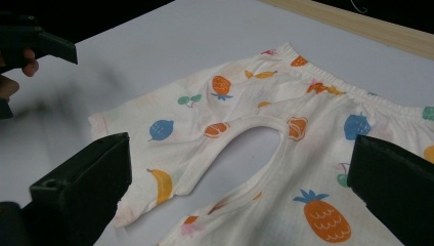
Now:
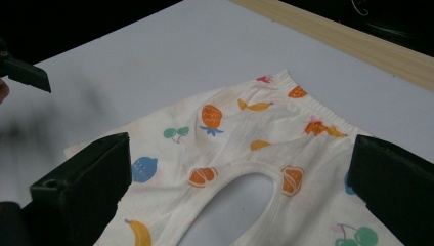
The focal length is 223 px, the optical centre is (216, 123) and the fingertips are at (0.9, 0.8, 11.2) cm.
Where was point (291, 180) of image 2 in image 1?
[296, 127]
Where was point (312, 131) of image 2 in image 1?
[314, 89]
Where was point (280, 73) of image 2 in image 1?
[282, 46]
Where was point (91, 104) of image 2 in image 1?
[109, 81]
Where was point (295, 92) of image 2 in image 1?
[297, 61]
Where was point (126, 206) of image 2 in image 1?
[147, 158]
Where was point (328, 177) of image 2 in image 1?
[329, 125]
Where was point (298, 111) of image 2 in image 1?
[300, 76]
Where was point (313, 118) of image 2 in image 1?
[314, 80]
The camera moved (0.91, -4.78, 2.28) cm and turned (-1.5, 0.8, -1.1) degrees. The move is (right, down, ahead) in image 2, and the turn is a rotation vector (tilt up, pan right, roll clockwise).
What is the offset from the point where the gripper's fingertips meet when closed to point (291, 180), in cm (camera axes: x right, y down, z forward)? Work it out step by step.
In image 1: (296, 127)
Lens distortion: small
With the camera's turn undone = (296, 127) rotated by (1.5, -0.8, 1.1) degrees = (292, 123)
Disparity in y = 123 - 180 = -57 px
Pixels from centre = 123 - 123 = 0 px
Depth = (focal length * move down - pixels from centre * move ahead) / disparity = (223 * (-4.78) - 0 * 2.28) / (-57) = (-1065.94 - 0) / (-57) = -1065.94 / (-57) = 18.7 cm
Right of the camera = (x - centre x) * depth / focal length = (291 - 216) * 18.7 / 223 = 6.3 cm
Down from the camera = (y - centre y) * depth / focal length = (180 - 123) * 18.7 / 223 = 4.8 cm
Offset = (right, down, depth) - fingertips = (6.3, 4.8, 18.7) - (0.9, 0.8, 11.2) = (5.4, 4.0, 7.5) cm
Between the fingers? no
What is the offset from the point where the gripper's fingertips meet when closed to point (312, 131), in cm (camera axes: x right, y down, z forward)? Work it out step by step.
In image 1: (314, 89)
Lens distortion: small
With the camera's turn undone = (314, 89) rotated by (1.5, -0.8, 1.1) degrees = (311, 85)
Disparity in y = 85 - 131 = -46 px
Pixels from centre = 85 - 123 = -38 px
Depth = (focal length * move down - pixels from centre * move ahead) / disparity = (223 * (-4.78) - (-38) * 2.28) / (-46) = (-1065.94 - (-86.64)) / (-46) = -979.3 / (-46) = 21.3 cm
Right of the camera = (x - centre x) * depth / focal length = (312 - 216) * 21.3 / 223 = 9.2 cm
Down from the camera = (y - centre y) * depth / focal length = (131 - 123) * 21.3 / 223 = 0.8 cm
Offset = (right, down, depth) - fingertips = (9.2, 0.8, 21.3) - (0.9, 0.8, 11.2) = (8.3, 0.0, 10.1) cm
Between the fingers? no
